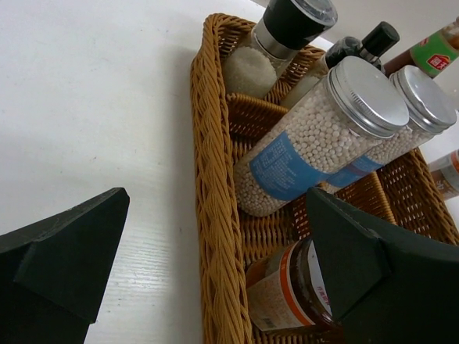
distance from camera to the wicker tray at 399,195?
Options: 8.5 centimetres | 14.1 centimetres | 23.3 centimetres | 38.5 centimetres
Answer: 38.5 centimetres
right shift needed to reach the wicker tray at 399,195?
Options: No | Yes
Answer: Yes
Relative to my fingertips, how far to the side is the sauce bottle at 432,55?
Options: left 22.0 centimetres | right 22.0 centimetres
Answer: right 22.0 centimetres
